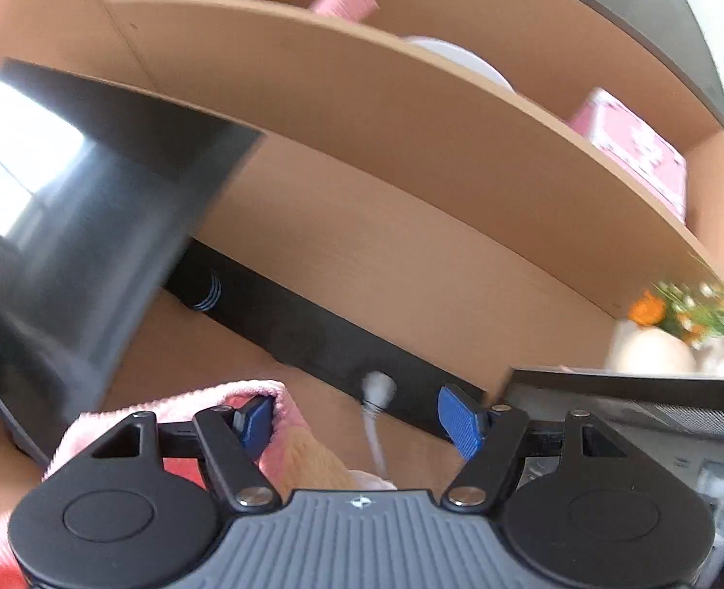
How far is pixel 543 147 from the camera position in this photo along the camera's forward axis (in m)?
0.286

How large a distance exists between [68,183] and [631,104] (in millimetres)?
740

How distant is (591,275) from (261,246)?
0.442 m

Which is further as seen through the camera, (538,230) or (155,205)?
(538,230)

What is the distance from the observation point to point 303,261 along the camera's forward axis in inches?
17.09

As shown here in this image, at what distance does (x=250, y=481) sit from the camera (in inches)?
2.33

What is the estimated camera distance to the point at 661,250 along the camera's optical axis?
0.300 m

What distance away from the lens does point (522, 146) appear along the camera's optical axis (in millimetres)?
300

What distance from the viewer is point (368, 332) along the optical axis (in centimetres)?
42.1

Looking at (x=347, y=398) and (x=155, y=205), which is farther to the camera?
(x=347, y=398)

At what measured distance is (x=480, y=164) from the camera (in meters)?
0.355

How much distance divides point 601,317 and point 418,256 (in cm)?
31.0

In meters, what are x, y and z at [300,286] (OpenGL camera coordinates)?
(-0.074, 0.010, -0.428)

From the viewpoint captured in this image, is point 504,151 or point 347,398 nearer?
point 504,151

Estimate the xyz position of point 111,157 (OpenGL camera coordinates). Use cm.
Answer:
(-23.9, 13.3, -26.4)

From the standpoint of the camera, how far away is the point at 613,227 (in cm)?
32.4

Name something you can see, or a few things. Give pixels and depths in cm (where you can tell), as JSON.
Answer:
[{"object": "wooden desk", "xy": [188, 346], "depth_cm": 40.9}, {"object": "white cable", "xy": [376, 449]}, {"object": "pink garment", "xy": [285, 413]}, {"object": "dark monitor", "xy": [67, 220], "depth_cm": 24.7}, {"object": "wooden shelf", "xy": [405, 123], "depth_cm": 34.6}, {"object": "black bar", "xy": [309, 336], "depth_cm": 41.5}]

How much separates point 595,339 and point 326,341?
399 mm
